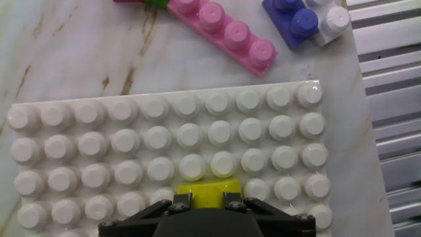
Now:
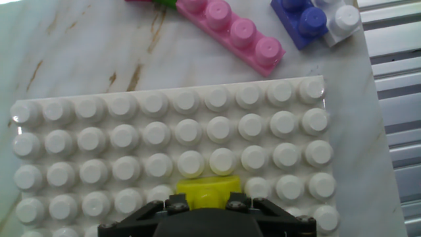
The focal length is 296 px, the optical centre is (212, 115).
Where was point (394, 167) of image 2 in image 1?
[380, 160]
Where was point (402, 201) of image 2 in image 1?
[388, 190]
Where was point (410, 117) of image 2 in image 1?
[395, 112]
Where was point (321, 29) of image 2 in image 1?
[313, 30]
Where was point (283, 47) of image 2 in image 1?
[276, 48]
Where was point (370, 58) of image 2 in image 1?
[358, 56]
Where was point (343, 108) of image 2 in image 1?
[334, 105]
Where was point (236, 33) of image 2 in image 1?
[230, 36]
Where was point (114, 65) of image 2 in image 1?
[109, 68]
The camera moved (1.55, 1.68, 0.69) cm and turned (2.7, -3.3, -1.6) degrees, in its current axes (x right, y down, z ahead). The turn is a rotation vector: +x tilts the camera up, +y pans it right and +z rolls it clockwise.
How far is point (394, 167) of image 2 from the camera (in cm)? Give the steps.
In image 1: (380, 160)
Lens distortion: small
Without the rotation = (380, 160) rotated by (-2.7, 3.3, 1.6) degrees = (403, 181)
Disparity in y = 181 - 167 = 14 px
Pixels from centre = 181 - 115 = 66 px
Depth = (focal length · move down - pixels from centre · move ahead) / disparity = (296 · 1.68 - 66 · 0.69) / 14 = (497.28 - 45.54) / 14 = 451.74 / 14 = 32.3 cm
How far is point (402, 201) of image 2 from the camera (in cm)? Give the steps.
In image 1: (388, 190)
Lens distortion: small
Without the rotation = (388, 190) rotated by (-2.7, 3.3, 1.6) degrees = (412, 214)
Disparity in y = 214 - 201 = 13 px
Pixels from centre = 214 - 115 = 99 px
Depth = (focal length · move down - pixels from centre · move ahead) / disparity = (296 · 1.68 - 99 · 0.69) / 13 = (497.28 - 68.31) / 13 = 428.97 / 13 = 33.0 cm
